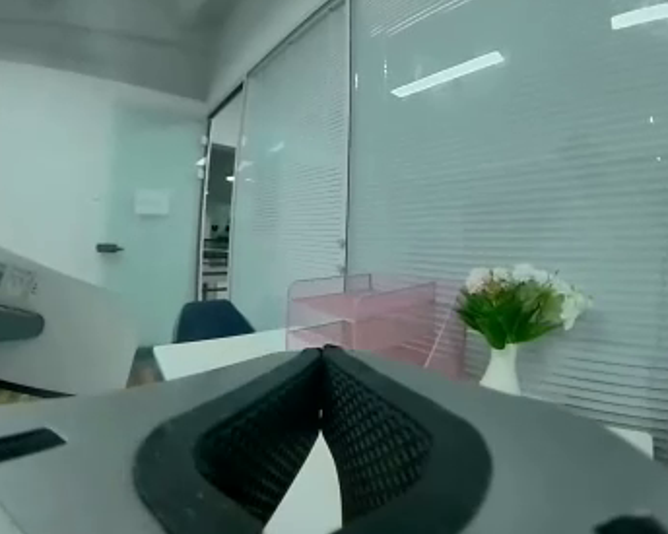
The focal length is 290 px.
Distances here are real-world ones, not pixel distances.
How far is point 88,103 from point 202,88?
1182mm

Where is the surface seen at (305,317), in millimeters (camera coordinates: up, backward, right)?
(-116, -681, -63)

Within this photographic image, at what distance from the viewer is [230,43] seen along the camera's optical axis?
2.22 metres

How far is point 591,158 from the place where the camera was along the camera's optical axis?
1.653 ft

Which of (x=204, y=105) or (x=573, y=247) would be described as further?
(x=204, y=105)

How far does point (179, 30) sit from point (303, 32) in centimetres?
216.9

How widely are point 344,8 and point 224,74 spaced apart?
174.4 centimetres

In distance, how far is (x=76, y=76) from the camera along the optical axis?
1720 millimetres

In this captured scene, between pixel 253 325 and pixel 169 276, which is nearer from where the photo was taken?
pixel 253 325

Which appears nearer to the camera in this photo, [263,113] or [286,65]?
[286,65]

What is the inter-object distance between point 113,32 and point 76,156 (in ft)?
4.52

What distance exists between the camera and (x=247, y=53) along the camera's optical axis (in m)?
1.89

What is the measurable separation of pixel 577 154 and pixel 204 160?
2.91 metres

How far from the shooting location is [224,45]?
7.664ft

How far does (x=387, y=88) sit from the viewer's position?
36.03 inches

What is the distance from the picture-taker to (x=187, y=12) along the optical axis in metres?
2.18

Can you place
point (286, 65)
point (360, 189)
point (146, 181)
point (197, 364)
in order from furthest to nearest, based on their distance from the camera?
point (146, 181)
point (286, 65)
point (360, 189)
point (197, 364)

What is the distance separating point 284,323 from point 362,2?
156.1cm

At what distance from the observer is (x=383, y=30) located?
90.0cm

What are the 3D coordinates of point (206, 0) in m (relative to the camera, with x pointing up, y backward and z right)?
(2.729, -2.113, -1.375)

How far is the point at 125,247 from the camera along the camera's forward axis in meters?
2.22

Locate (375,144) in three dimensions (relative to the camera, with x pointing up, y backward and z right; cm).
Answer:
(42.9, -97.1, 15.2)

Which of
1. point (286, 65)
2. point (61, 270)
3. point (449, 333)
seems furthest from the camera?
point (61, 270)
